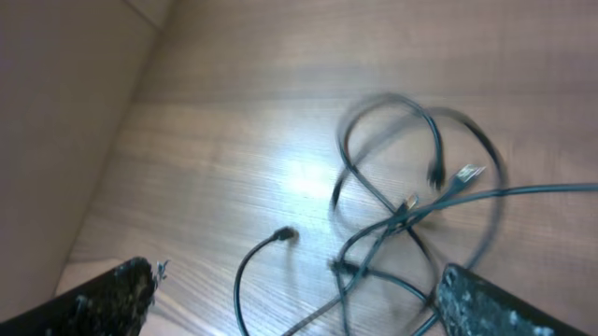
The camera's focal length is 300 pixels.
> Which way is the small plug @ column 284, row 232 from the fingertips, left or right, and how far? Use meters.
left by 0.018
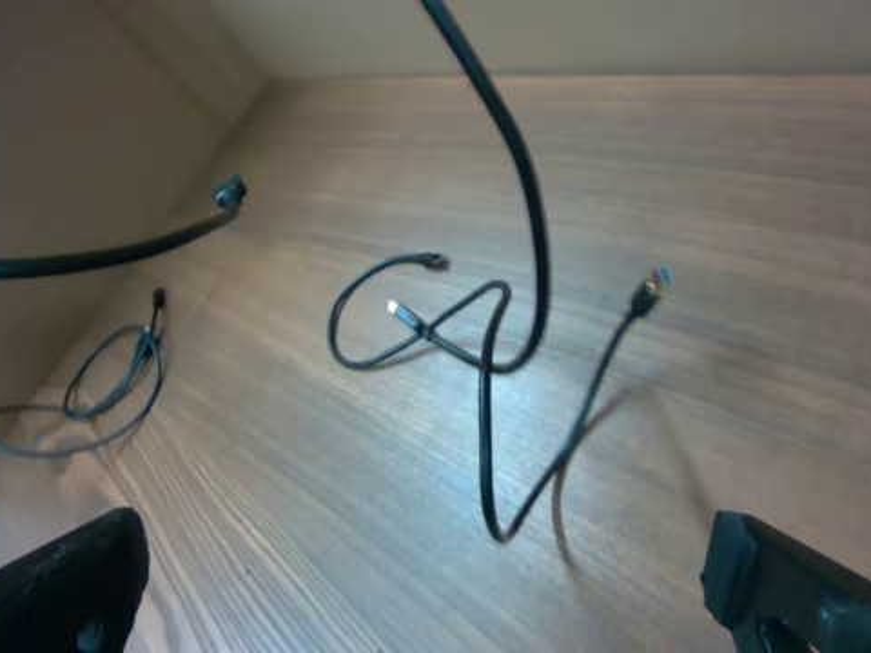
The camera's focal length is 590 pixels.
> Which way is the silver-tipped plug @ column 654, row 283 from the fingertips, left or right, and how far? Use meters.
right by 0.153
